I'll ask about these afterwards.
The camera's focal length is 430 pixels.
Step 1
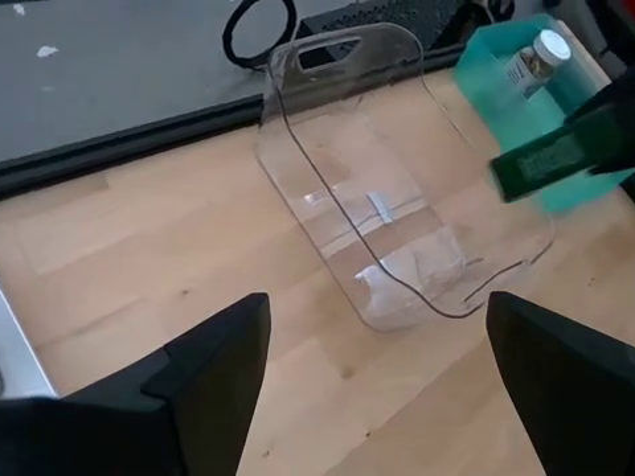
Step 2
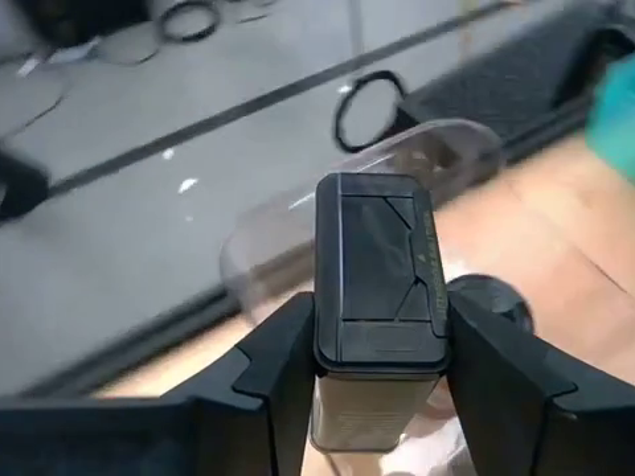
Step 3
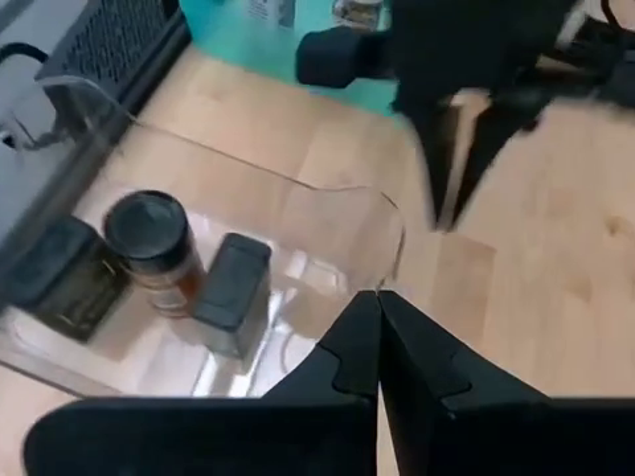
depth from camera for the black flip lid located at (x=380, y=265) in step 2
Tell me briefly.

Somewhere near 9.9cm.

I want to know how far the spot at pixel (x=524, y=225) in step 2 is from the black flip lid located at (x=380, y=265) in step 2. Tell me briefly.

27.4cm or so.

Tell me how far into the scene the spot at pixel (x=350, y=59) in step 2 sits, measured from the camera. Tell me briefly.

Depth: 179.6cm.

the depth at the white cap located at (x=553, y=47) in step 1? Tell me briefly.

I'd estimate 49.0cm.

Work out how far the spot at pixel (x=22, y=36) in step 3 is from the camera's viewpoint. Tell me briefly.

Approximately 153.7cm.

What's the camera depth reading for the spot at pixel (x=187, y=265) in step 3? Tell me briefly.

Close to 25.5cm.

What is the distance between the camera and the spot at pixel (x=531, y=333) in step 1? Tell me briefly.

Looks like 8.2cm.

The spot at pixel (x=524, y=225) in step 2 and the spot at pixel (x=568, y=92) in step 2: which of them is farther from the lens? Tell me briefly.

The spot at pixel (x=568, y=92) in step 2 is more distant.

